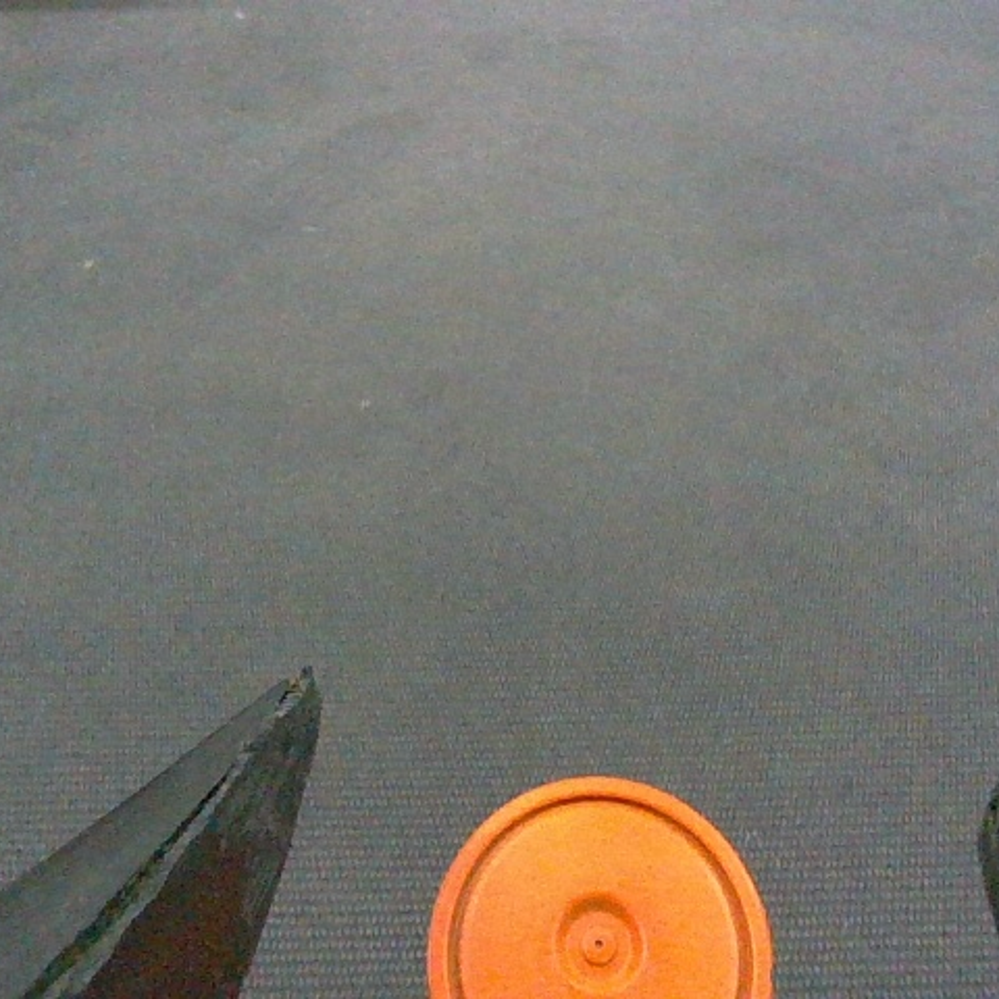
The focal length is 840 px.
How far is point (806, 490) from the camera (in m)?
0.290
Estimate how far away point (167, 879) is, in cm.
6.9
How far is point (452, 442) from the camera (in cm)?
31.0
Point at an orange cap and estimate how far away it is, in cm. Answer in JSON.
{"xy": [596, 885], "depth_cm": 10.2}
